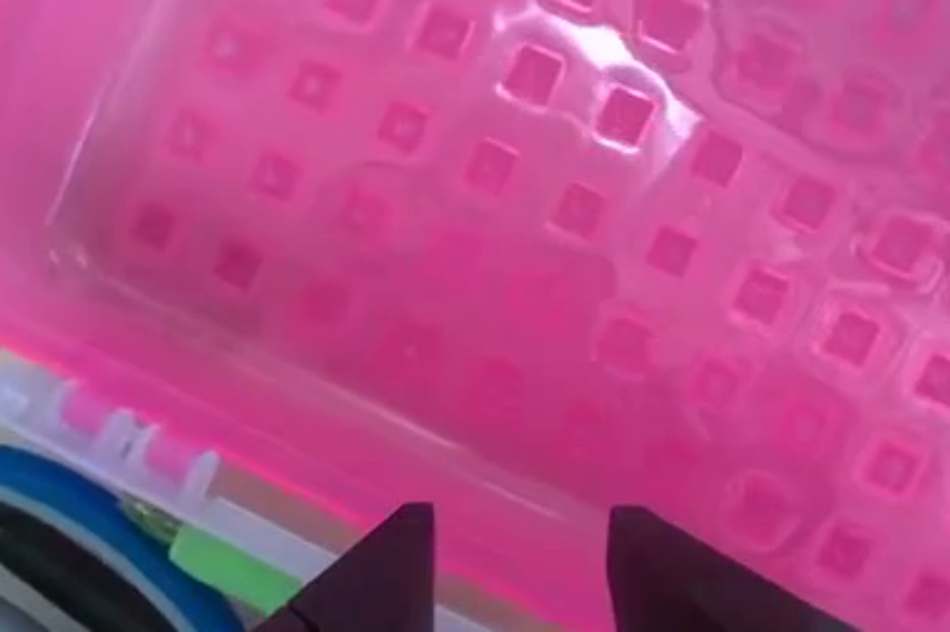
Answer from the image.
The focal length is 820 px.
Query: the pink lid near 647,239 relative to the jaws, all three axes please
I need it in inches.
Result: right: 1.0 inches, then up: 1.2 inches, then forward: 1.9 inches
